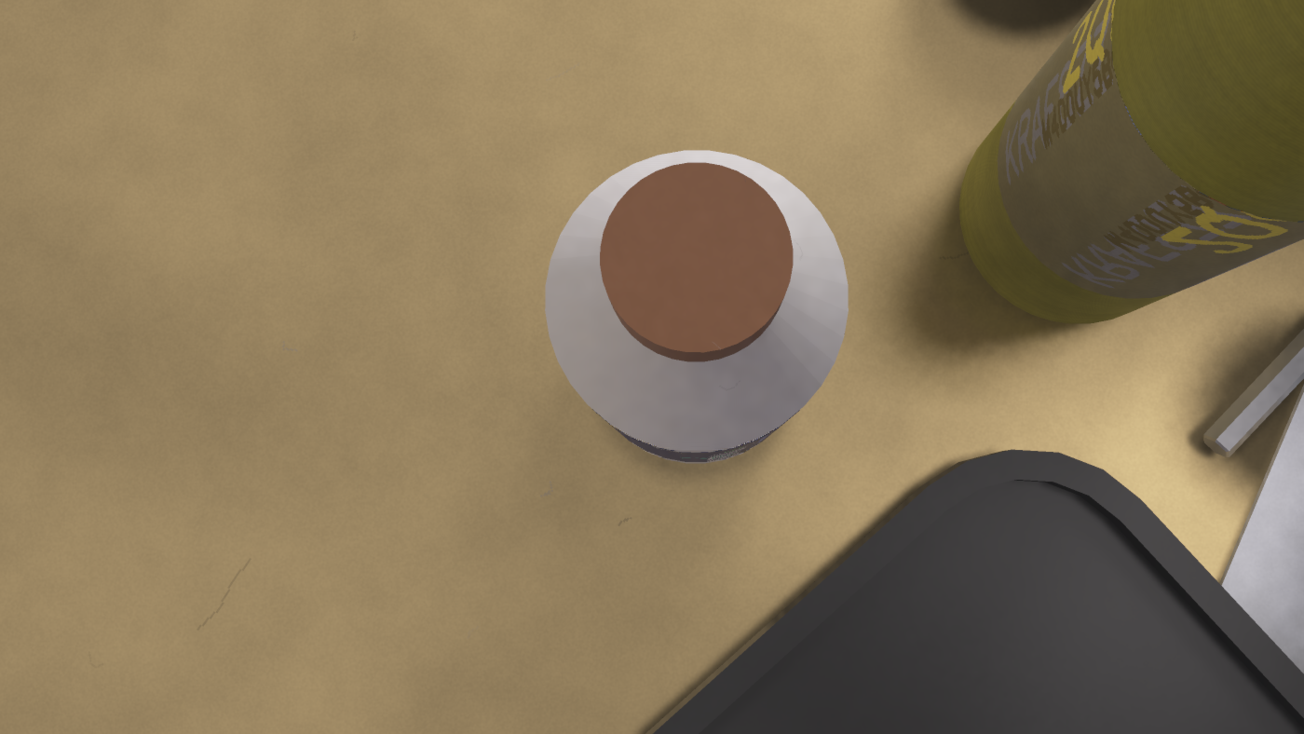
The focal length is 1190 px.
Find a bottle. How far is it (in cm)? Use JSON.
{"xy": [697, 303], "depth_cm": 18.4}
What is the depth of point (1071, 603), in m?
0.296
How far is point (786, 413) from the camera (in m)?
0.219
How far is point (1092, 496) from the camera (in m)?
0.292
